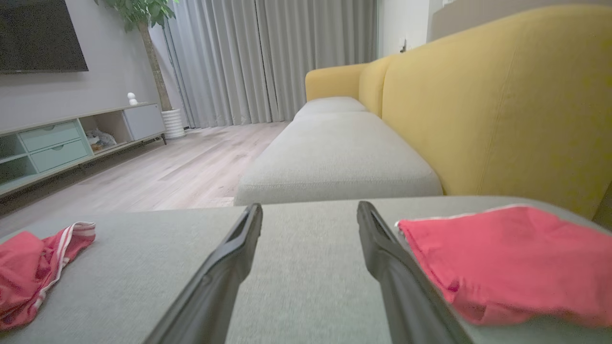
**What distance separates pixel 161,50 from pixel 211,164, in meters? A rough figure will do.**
2.52 m

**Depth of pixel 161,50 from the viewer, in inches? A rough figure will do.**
128 in

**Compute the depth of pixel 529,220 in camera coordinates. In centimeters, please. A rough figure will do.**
26 cm

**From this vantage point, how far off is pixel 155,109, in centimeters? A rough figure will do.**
260 cm

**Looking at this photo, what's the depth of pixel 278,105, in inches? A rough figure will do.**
139 in

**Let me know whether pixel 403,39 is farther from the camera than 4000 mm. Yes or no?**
no

